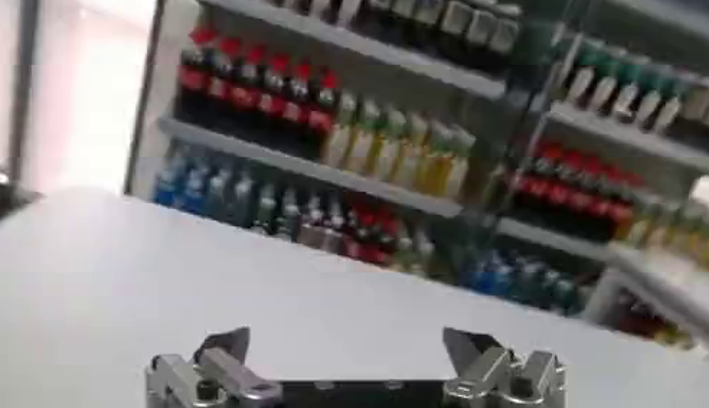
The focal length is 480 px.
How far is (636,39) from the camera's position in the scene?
5.486ft

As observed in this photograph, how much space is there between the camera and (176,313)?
1.320 feet

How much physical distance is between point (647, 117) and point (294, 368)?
4.840 ft

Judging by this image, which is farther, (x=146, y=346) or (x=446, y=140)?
(x=446, y=140)

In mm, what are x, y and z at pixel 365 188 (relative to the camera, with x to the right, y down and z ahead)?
(28, -44, 1358)

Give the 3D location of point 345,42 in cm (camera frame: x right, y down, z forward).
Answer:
(-2.7, -42.5, 127.1)

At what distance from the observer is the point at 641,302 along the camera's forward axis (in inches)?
64.03

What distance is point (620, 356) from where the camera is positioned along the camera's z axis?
634mm

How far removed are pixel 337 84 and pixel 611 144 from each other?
1.076 metres

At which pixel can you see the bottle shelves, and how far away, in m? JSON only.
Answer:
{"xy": [349, 35], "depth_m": 1.258}

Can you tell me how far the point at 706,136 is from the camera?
153.1 cm

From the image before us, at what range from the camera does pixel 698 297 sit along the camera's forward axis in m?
1.107

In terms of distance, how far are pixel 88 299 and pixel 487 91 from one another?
120.9 cm

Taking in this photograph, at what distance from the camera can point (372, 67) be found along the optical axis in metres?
1.617

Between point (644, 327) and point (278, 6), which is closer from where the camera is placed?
point (278, 6)

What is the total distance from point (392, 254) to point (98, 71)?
1.322 metres

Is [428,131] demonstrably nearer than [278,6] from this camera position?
No

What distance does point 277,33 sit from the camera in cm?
150.2
